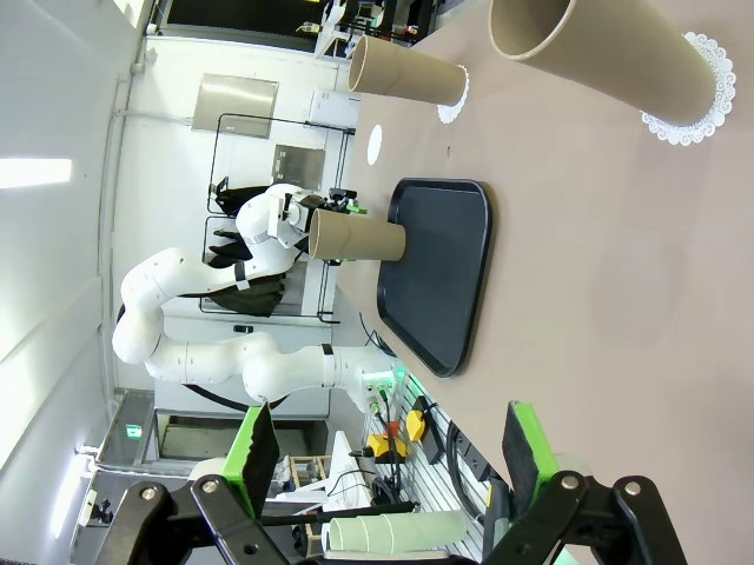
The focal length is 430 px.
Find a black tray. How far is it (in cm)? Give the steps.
Pixel: (428, 291)
Edge pixels: (419, 356), (446, 180)
Apparent size = √((446 − 419)² + (356 − 180)²) = 178 px
Actual size ≈ 26.3 cm
Distance from the camera = focal length × actual size ÷ apparent size = 430 × 26.3 ÷ 178 = 63.5 cm
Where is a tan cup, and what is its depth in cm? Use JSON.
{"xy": [389, 70], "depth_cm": 52.4}
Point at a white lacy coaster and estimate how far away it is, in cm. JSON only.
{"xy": [674, 134], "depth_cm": 25.2}
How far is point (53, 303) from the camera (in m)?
2.55
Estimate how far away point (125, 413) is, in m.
4.46
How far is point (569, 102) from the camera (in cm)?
36.5
